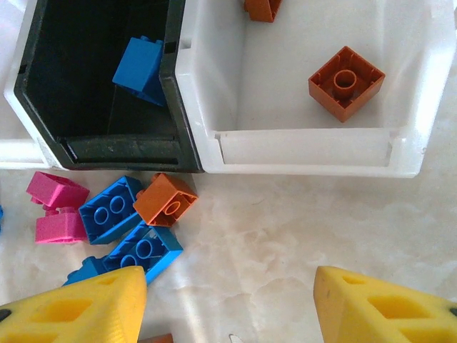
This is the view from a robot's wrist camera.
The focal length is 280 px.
- If the robot collected items in top-down order as shown in the photo, which of the orange-brown brick @ (161, 205) or the blue lego @ (137, 73) would be collected earlier? Answer in JSON.
- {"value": "the blue lego"}
- If the screen darkens row by row starting at the bottom, which of the blue lego @ (137, 73) or the orange-brown brick @ (161, 205) goes dark first? Answer in JSON.
- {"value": "the orange-brown brick"}
